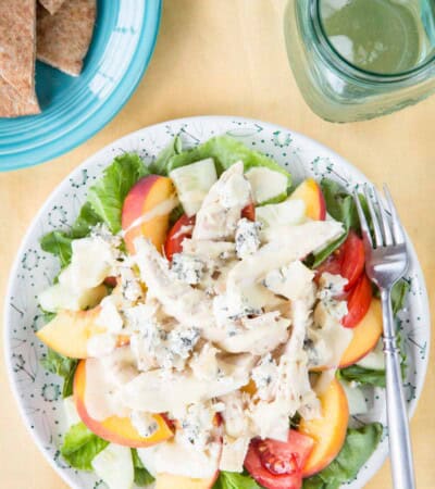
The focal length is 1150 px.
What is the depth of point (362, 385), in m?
0.684
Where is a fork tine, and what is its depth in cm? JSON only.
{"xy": [373, 217], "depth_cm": 66.9}
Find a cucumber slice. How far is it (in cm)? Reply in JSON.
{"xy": [70, 298], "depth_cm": 66.9}
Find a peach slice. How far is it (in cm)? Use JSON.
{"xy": [115, 423], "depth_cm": 65.9}
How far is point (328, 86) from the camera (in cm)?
65.2
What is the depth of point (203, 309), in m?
0.643
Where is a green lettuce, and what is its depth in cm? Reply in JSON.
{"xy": [218, 153], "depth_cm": 67.4}
